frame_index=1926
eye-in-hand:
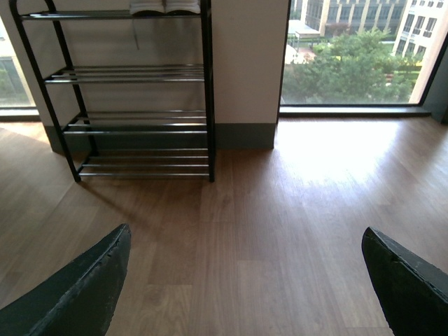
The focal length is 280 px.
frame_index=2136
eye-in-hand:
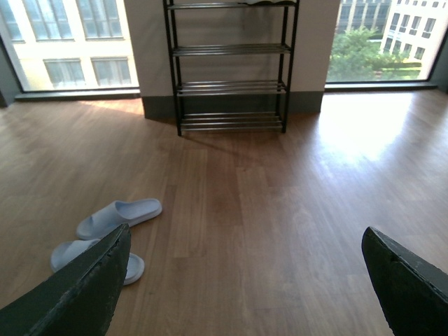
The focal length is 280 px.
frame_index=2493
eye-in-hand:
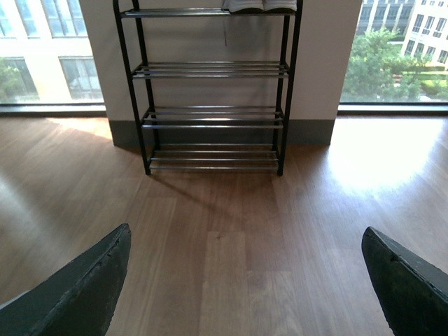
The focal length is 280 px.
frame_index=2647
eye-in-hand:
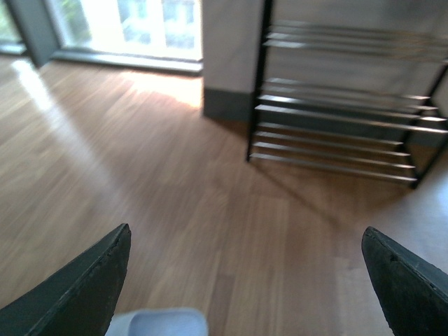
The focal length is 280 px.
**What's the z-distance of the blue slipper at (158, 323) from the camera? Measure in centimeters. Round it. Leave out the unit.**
50

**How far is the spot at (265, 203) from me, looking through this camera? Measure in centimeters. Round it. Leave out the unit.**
71

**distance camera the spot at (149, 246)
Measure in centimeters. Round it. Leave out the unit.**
61

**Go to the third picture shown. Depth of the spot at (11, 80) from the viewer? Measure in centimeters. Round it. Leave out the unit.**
144

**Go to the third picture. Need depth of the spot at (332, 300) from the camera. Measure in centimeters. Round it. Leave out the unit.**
62

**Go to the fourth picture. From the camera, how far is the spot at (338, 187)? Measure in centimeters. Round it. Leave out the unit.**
76

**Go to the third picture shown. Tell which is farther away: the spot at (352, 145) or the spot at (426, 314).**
spot at (352, 145)

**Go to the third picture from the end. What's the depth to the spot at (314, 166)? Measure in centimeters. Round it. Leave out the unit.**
108

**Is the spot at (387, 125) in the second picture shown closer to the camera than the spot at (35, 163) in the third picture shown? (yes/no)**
no

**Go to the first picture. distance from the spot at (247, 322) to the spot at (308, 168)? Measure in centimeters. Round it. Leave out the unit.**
64

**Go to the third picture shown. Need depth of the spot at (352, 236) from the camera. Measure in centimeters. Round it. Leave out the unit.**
77

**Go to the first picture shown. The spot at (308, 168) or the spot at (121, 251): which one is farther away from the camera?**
spot at (308, 168)

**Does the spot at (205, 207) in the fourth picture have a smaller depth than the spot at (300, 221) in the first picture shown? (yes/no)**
yes

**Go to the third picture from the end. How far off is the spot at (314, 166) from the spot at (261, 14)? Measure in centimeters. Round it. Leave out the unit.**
67

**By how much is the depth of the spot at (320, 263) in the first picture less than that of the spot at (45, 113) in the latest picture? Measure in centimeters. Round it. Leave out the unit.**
28

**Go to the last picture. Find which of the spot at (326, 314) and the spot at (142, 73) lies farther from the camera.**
spot at (142, 73)

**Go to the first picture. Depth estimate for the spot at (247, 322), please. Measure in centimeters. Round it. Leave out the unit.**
57

